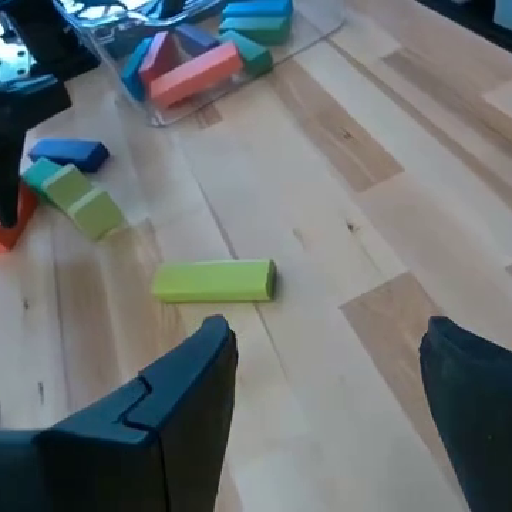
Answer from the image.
1. If the box drawn around the small blue block at <86, 154> is expanded until it covers the lime-green block at <205, 282> too, which vertical edge of the box stays where it was, the right or left one? Answer in JSON.
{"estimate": "left"}
2. Suppose the photo is turned upside down. Does the lime-green block at <205, 282> end up nearer the bottom than the small blue block at <86, 154>? Answer in JSON.
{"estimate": "no"}
3. Put a dot at the midpoint of the small blue block at <86, 154> and the lime-green block at <205, 282>: is the small blue block at <86, 154> to the dot's right or left? Answer in JSON.
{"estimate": "left"}
